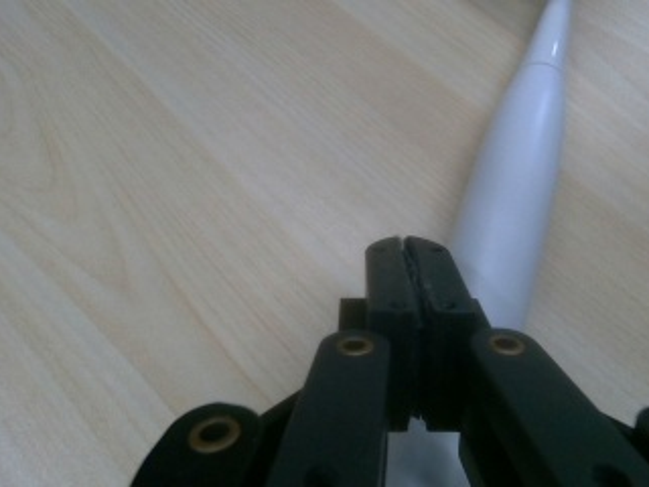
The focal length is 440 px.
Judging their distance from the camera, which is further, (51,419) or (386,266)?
(51,419)

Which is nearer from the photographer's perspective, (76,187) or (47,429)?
(47,429)

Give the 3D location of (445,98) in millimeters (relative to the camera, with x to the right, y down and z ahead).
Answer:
(45, -54, 161)

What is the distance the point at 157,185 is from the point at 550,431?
0.138 m

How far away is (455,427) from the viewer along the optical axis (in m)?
0.075

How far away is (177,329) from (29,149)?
0.289ft

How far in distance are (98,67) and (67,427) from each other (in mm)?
128

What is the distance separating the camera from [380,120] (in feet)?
0.520

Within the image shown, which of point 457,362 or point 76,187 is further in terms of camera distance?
point 76,187

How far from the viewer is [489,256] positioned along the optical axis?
105mm

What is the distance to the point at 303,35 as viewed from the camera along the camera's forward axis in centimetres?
17.7

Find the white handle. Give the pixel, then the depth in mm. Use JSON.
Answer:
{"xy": [516, 191], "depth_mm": 130}

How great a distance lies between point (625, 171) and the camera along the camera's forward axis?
144mm

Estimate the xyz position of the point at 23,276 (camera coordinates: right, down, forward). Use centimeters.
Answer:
(-9.2, 1.0, 14.2)

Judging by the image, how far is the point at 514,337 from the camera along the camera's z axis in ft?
0.229

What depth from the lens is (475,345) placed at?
68mm

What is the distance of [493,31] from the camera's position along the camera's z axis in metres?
0.173

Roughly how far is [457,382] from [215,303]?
8.2 centimetres
